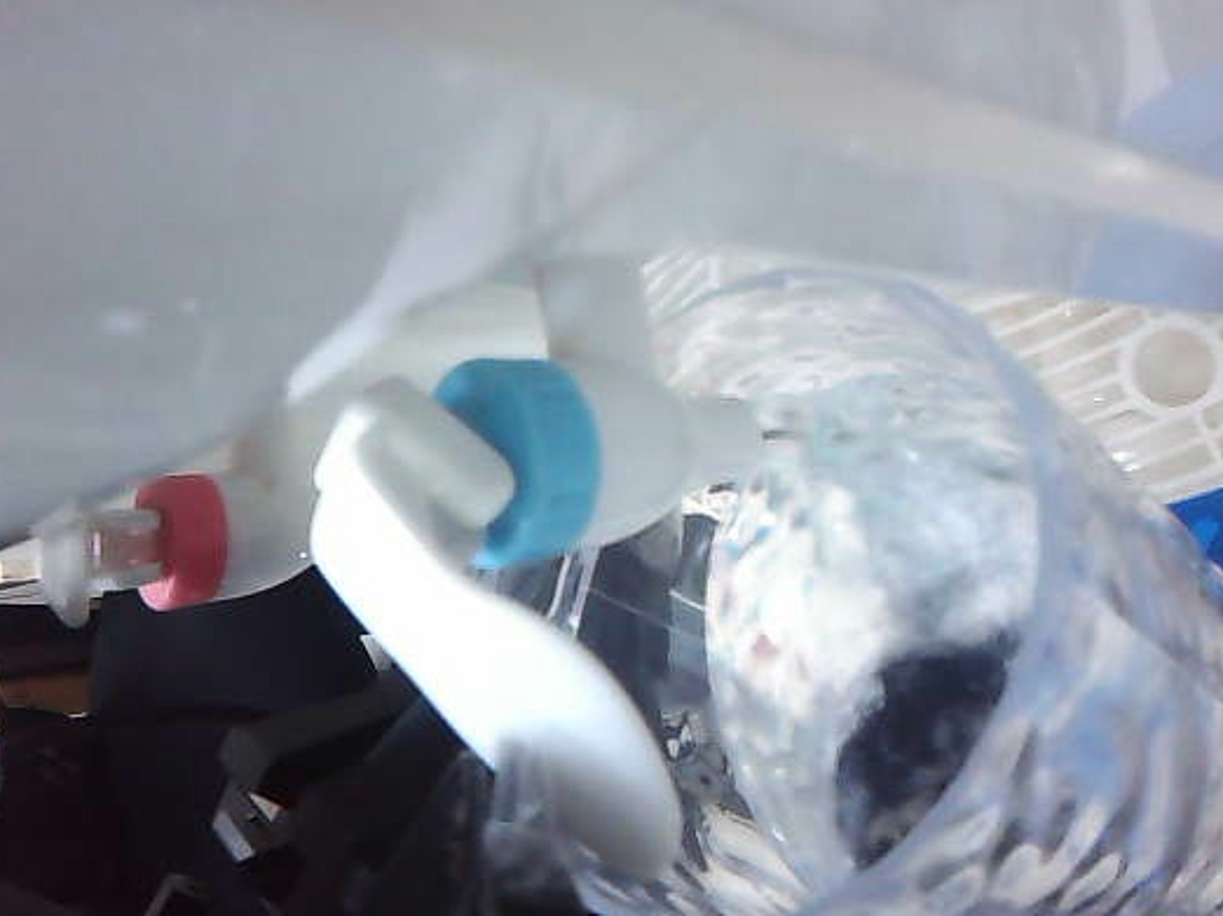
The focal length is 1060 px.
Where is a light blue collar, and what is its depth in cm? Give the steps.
Pixel: (523, 458)
Edges: (502, 359), (552, 554)
Span in the image = sqrt((552 - 502)**2 + (554 - 359)**2) = 201 px
Physical span ~ 2.4 cm
Distance from the camera = focal length * physical span / span in the image = 1060 * 2.4 / 201 = 12.7 cm
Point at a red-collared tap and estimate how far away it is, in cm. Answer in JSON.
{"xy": [179, 537], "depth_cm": 20.0}
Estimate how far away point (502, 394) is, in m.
0.123
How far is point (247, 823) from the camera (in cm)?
17.3
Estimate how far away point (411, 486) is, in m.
0.113
